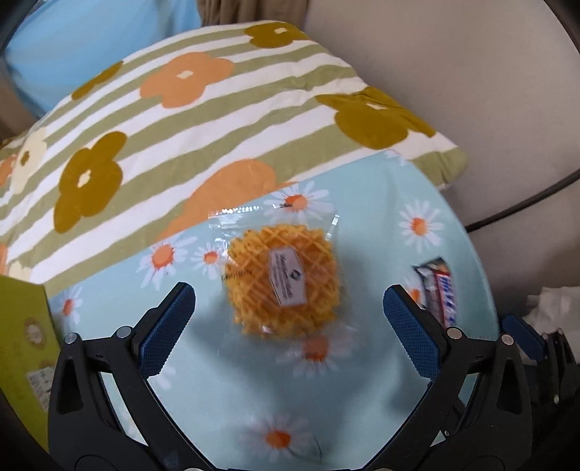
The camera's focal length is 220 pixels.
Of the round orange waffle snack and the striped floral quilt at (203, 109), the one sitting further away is the striped floral quilt.
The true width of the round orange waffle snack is 78mm.
